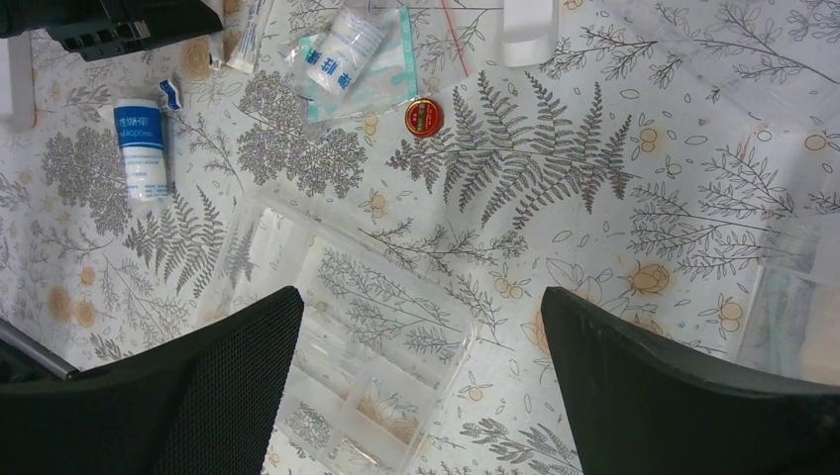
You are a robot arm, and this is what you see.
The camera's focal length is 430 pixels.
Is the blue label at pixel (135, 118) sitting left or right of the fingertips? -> left
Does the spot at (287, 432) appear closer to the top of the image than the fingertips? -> no
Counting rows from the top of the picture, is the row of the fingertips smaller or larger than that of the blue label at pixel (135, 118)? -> larger
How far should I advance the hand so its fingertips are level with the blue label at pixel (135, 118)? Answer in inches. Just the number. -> 8.7
